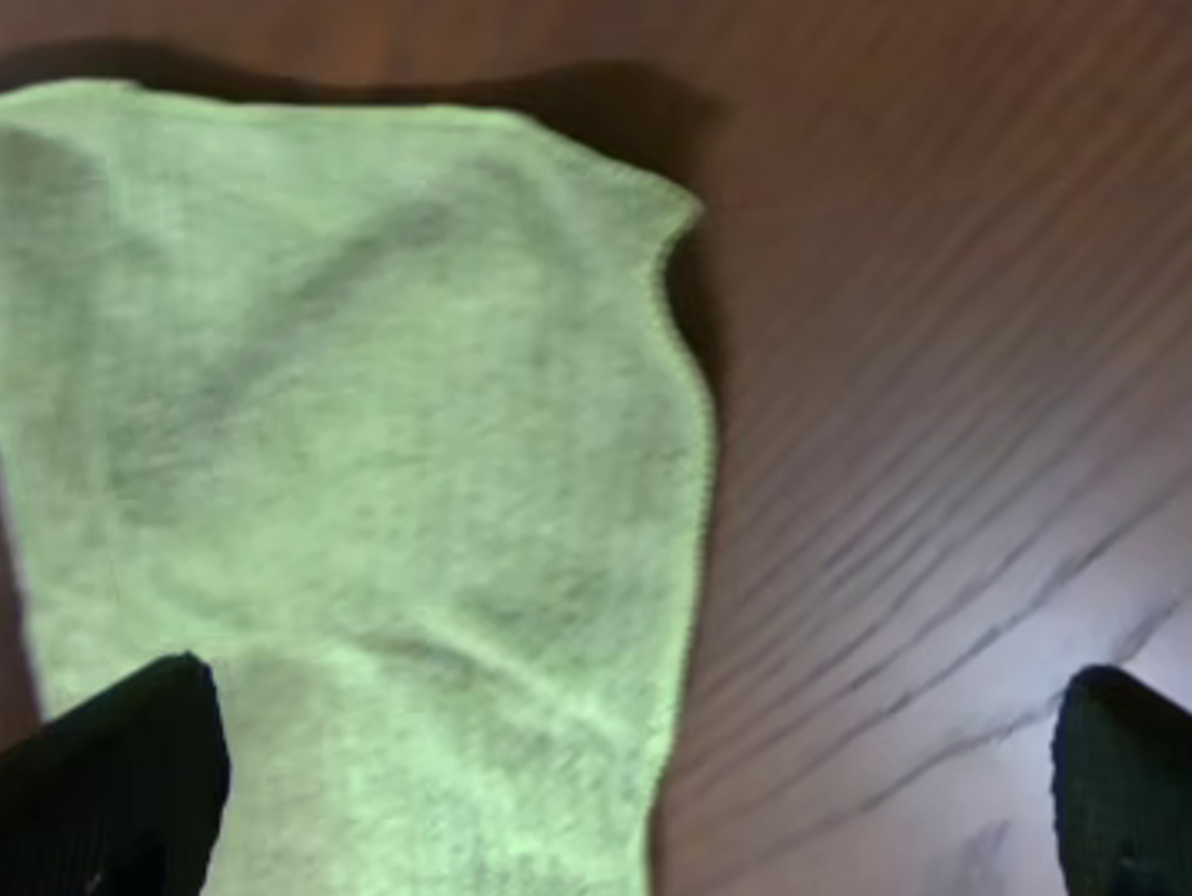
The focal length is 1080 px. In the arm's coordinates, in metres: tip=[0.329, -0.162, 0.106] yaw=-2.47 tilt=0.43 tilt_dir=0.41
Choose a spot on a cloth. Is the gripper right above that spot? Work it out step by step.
Cloth: pixel (288, 324)
Where the gripper would land: (901, 351)
Gap right in the image ~ -0.137 m
Gap up in the image ~ -0.010 m, after correcting for the viewing angle (in raw pixels, the point is above the landing spot)
Image right, in the arm's axes = (cos(yaw), sin(yaw)) = (cos(-2.47), sin(-2.47)) = (-0.783, -0.622)
Image up, in the arm's axes = (-sin(yaw), cos(yaw)) = (0.622, -0.783)
Move = gap right * image right + gap up * image up = -0.137 * (-0.783, -0.622) + (-0.010) * (0.622, -0.783) = (0.101, 0.093) m
Goal = tip + move = (0.329, -0.162) + (0.101, 0.093) = (0.430, -0.069) m
Length of the move = sqrt(0.101**2 + 0.093**2) = 0.137 m
Lined up (within 0.02 m)? 0.137 >= 0.02, so no
